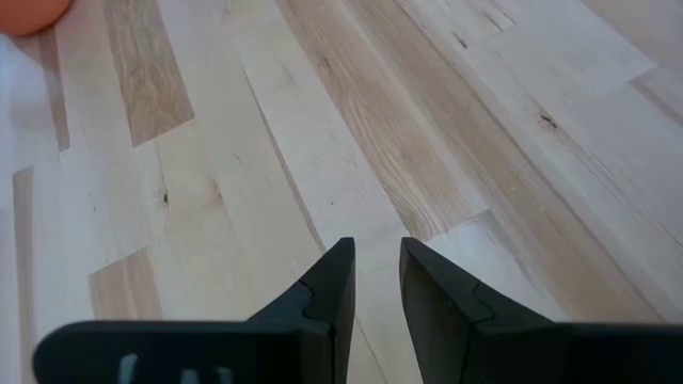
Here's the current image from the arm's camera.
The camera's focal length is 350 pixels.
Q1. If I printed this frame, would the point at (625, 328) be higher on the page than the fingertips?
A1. no

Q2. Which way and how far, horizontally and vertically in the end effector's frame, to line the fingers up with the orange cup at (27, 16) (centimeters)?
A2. 27.2 to the left; 9.4 up

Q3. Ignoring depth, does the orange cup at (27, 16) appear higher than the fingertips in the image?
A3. yes

